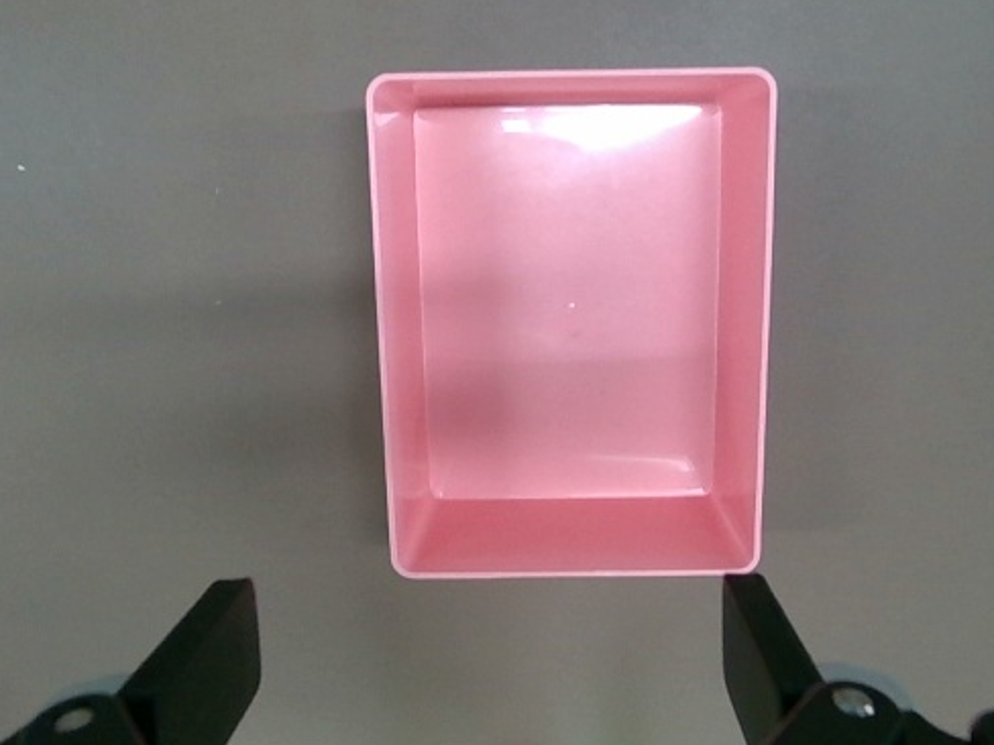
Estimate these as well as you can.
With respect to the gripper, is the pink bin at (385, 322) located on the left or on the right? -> Left
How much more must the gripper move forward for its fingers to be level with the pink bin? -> About 336 millimeters
